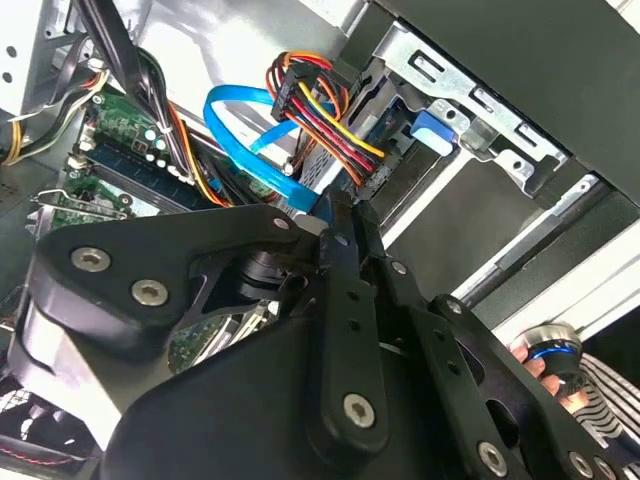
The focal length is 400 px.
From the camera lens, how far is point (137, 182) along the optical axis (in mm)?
295

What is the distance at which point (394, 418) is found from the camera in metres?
0.077

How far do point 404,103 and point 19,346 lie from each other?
14.1 centimetres

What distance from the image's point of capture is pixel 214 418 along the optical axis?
0.203 feet

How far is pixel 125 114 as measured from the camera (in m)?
0.295

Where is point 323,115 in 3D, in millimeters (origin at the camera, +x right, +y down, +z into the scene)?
(2, -48, 155)

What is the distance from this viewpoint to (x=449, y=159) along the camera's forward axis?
0.162 meters

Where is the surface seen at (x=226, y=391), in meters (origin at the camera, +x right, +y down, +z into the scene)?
(-0.016, 0.026, 0.067)

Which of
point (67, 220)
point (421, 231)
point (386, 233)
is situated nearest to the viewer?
point (386, 233)

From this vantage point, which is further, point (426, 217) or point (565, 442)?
point (426, 217)

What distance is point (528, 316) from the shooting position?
0.422 m

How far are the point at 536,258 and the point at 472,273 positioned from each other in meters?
0.029

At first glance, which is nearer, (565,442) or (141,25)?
(565,442)

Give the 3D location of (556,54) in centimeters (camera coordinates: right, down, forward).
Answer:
(7.3, -5.6, 12.0)

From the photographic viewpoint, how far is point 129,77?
193 millimetres

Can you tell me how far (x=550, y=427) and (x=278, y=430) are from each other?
64mm

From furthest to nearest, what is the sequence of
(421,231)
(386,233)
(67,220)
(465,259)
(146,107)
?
1. (67,220)
2. (421,231)
3. (146,107)
4. (465,259)
5. (386,233)

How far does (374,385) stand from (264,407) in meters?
0.020

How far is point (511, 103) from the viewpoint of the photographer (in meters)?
0.128

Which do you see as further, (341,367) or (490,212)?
(490,212)

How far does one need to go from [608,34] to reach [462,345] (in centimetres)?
10.2

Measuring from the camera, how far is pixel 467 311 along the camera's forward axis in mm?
122

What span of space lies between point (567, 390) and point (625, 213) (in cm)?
34.1
